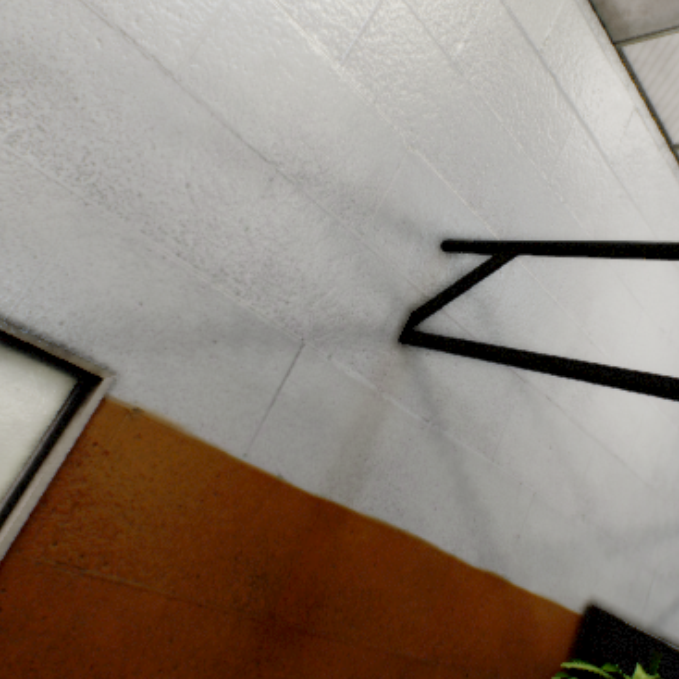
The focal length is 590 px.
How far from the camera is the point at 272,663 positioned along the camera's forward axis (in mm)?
2257

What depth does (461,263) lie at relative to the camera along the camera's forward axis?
256 cm

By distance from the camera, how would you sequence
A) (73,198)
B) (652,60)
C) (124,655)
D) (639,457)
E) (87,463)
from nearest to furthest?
(73,198) → (87,463) → (124,655) → (652,60) → (639,457)

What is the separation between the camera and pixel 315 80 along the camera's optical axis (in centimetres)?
200

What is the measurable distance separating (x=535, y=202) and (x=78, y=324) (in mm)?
2129

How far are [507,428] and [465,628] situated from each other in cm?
94

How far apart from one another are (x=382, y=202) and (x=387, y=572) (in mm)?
1513

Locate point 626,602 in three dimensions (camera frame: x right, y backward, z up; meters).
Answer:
(1.85, -3.87, -1.66)

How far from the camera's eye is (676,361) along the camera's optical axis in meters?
3.94

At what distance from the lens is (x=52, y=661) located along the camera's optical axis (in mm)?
1799

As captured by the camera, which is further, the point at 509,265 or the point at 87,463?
the point at 509,265

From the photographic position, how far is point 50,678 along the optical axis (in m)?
1.80

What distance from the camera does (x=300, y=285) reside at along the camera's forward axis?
82.3 inches

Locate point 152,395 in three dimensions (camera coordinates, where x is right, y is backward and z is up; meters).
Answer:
(-0.55, -1.84, -0.16)

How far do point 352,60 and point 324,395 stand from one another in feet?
4.05

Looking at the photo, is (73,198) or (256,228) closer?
(73,198)

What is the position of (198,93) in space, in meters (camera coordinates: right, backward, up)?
(-0.43, -1.78, 0.76)

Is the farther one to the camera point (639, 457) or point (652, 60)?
point (639, 457)

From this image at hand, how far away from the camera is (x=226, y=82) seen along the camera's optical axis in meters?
1.82

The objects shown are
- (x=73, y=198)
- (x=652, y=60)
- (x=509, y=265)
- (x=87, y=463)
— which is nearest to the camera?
(x=73, y=198)

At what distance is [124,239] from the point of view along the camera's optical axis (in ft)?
5.65

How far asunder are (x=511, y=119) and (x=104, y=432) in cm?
214

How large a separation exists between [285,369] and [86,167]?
0.90 m
